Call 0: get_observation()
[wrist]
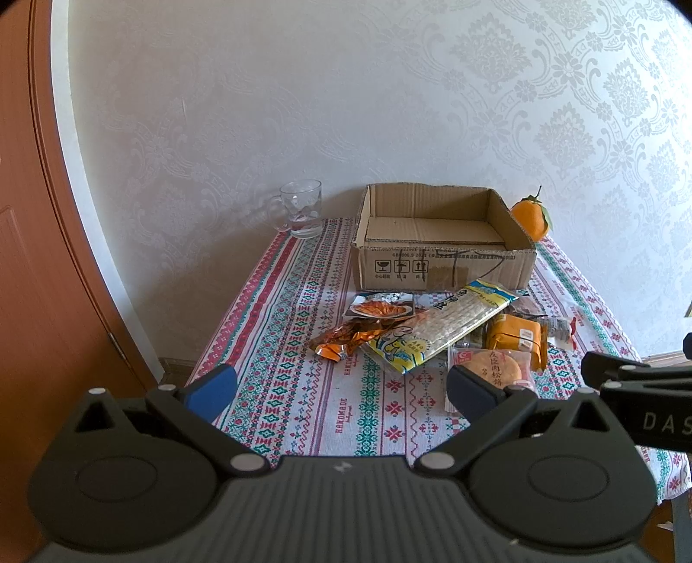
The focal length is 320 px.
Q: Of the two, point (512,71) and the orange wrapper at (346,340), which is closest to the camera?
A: The orange wrapper at (346,340)
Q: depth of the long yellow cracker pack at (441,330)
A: 32.1 cm
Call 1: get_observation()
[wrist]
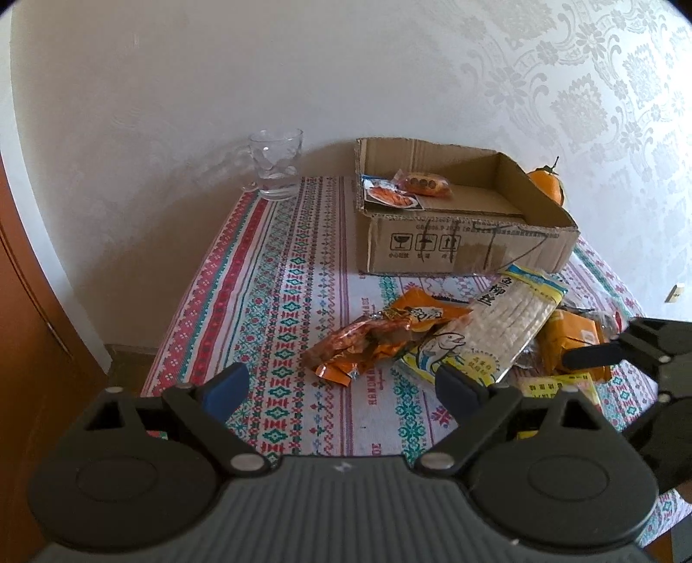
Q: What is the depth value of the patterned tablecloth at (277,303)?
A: 29.2 cm
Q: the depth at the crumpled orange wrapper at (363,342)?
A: 23.7 cm
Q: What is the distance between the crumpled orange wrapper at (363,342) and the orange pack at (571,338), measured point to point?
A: 18.0 cm
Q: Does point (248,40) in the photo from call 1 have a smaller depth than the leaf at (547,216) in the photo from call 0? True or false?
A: True
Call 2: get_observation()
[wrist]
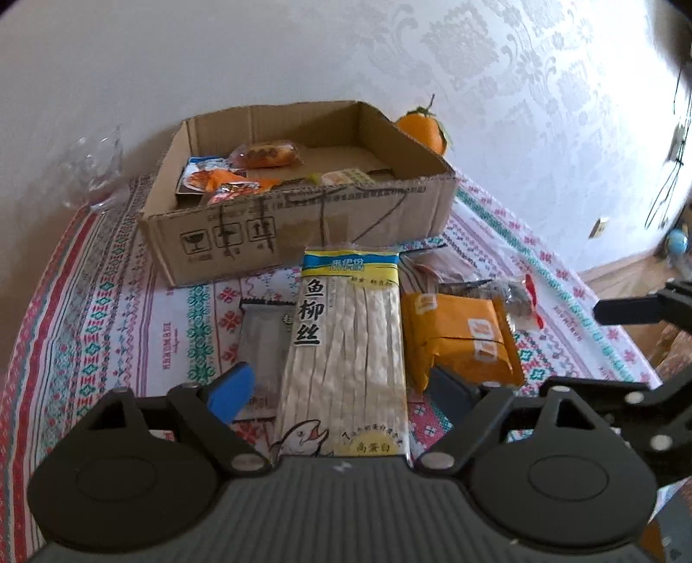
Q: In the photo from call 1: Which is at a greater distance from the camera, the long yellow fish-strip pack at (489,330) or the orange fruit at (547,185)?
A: The orange fruit
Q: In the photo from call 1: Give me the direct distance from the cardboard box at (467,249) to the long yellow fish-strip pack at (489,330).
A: 10.1 cm
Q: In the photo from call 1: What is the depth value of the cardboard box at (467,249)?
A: 30.0 cm
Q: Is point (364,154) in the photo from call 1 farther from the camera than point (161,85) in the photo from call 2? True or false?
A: True
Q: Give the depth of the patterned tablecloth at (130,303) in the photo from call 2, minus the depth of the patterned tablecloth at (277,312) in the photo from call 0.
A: -19.9 cm
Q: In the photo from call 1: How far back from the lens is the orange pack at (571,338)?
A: 21.7 cm
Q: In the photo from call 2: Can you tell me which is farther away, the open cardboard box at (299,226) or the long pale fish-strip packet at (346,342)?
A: The open cardboard box
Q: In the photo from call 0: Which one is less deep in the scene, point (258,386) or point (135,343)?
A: Point (258,386)
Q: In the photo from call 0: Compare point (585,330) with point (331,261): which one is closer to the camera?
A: Point (585,330)
